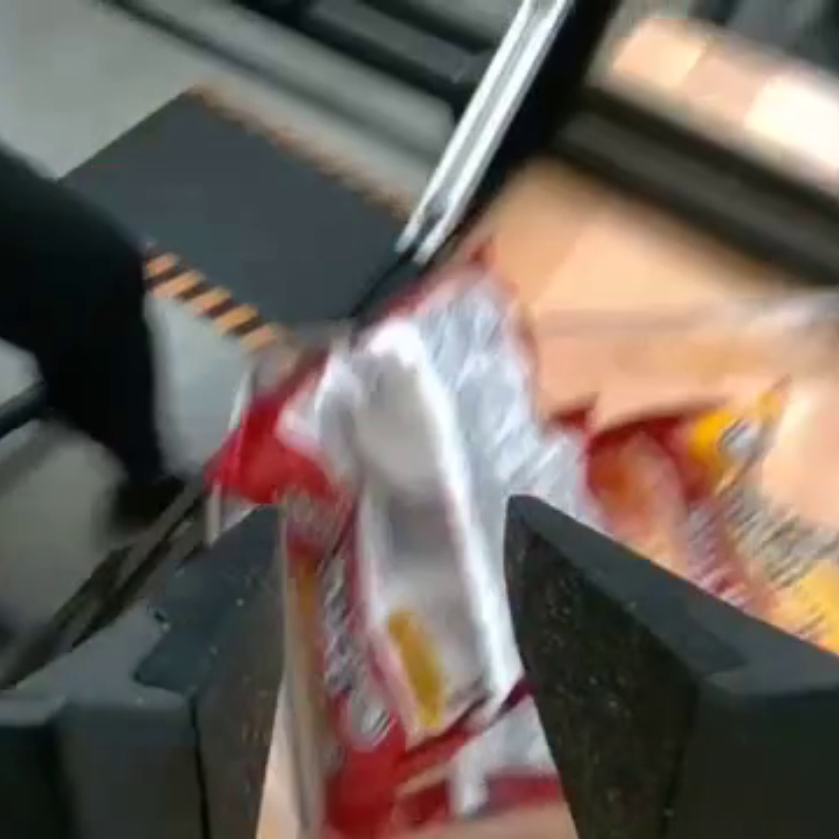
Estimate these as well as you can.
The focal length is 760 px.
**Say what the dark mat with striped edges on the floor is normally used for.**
Standing on

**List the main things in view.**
Gripper jaws, shiny packets, striped-edge floor mat, metal rail, dark-clothed leg

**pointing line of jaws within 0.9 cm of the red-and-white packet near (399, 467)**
no

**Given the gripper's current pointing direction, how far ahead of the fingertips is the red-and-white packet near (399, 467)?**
7.4 cm

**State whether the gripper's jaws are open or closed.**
Open, with a gap between them

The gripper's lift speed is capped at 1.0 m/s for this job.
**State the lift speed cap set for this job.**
The lift speed is capped at 1.0 m/s.

